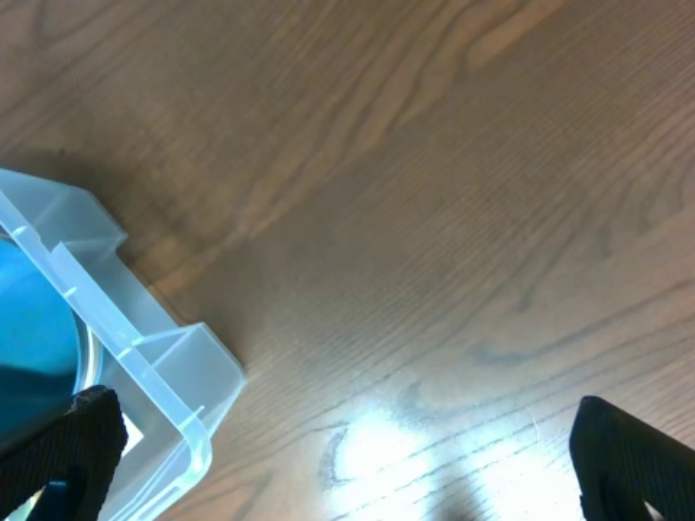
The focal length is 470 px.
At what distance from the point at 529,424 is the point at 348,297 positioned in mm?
180

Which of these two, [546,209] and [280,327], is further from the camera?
[280,327]

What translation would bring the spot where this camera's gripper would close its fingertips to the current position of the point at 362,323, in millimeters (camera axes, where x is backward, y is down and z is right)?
(-299, 18, 14)

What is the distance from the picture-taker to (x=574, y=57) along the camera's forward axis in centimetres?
35.4

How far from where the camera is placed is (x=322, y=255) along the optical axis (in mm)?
394

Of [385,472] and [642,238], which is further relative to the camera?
[385,472]

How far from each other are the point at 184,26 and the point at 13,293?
10.72 inches

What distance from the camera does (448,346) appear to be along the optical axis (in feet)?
1.27

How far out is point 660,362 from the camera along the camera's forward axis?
364 mm

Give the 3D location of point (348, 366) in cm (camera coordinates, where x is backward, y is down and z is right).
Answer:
(-39.9, 9.0, 0.1)

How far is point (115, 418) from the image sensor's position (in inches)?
3.79

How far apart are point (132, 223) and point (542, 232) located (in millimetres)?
347

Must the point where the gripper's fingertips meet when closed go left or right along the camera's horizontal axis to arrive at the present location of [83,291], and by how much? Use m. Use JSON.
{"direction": "left", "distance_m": 0.170}

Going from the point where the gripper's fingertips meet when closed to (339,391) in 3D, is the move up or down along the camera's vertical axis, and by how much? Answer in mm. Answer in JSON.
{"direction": "down", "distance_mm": 78}

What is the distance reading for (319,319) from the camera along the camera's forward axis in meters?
0.40

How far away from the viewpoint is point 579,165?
1.180ft

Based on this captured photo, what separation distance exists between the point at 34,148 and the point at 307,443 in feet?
1.20

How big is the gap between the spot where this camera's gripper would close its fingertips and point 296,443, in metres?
0.34

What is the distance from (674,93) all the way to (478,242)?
0.582 ft

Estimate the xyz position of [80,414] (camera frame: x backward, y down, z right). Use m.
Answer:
(-0.084, 0.028, -0.049)

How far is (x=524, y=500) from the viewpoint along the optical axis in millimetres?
388

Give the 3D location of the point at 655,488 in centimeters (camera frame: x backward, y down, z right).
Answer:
(-6.9, 3.3, 4.5)

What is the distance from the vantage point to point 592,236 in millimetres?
363

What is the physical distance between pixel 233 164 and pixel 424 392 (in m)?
0.25

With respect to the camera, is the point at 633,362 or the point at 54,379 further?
the point at 54,379
